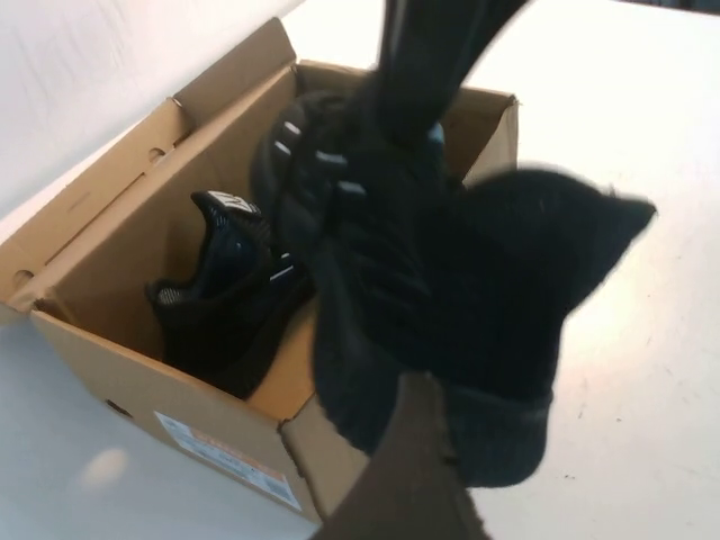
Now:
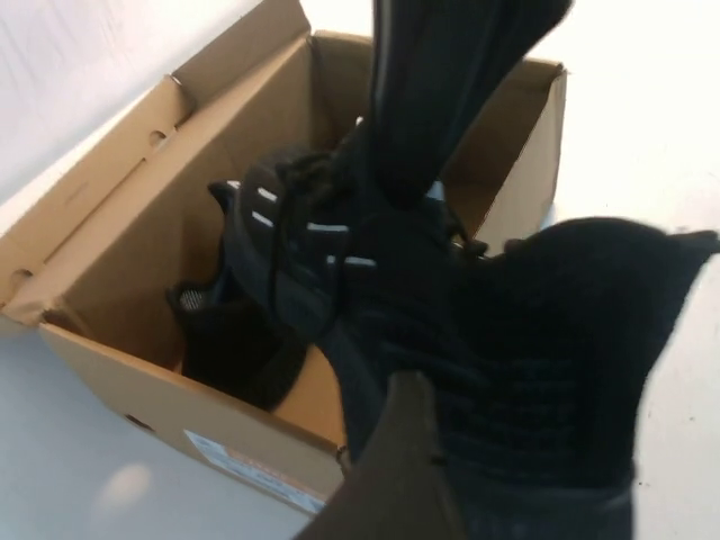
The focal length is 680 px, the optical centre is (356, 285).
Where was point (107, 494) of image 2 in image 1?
[86, 473]
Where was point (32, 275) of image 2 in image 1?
[33, 275]
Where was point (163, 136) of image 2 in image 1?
[162, 153]
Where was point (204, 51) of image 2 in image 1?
[202, 76]
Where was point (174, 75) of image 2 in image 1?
[176, 98]
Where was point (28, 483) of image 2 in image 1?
[15, 462]
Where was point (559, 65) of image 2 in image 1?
[512, 96]
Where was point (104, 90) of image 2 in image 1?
[111, 110]
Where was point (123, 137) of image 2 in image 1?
[124, 152]
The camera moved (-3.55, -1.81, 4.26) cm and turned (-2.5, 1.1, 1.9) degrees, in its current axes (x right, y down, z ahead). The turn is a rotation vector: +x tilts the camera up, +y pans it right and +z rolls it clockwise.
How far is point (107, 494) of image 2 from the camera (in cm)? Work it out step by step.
Match in image 1: (86, 473)
Lens distortion: small
Corrected for the turn = (86, 473) rotated by (2.5, -1.1, -1.9) degrees = (80, 452)
Parallax in y = 452 - 494 = -42 px
Pixels from centre = 452 - 285 = 167 px
Depth = (focal length * move down - pixels from centre * move ahead) / parallax = (680 * (-1.81) - 167 * 4.26) / (-42) = (-1230.8 - 711.42) / (-42) = -1942.22 / (-42) = 46.2 cm
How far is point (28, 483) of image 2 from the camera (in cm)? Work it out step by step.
Match in image 1: (15, 462)
Lens distortion: small
Corrected for the turn = (15, 462) rotated by (2.5, -1.1, -1.9) degrees = (8, 444)
Parallax in y = 444 - 483 = -39 px
Pixels from centre = 444 - 285 = 159 px
Depth = (focal length * move down - pixels from centre * move ahead) / parallax = (680 * (-1.81) - 159 * 4.26) / (-39) = (-1230.8 - 677.34) / (-39) = -1908.14 / (-39) = 48.9 cm
